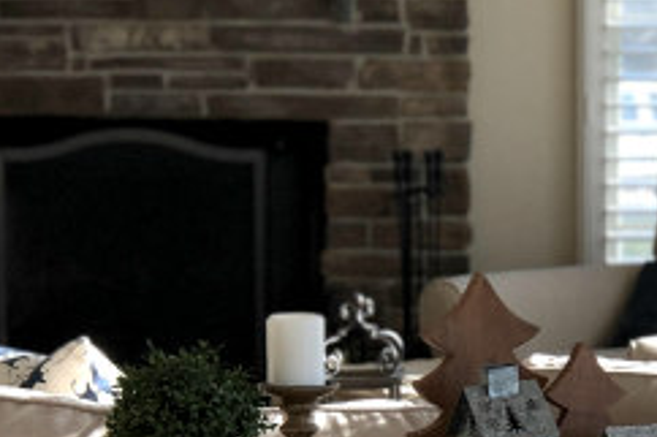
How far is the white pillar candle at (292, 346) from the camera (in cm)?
349.0
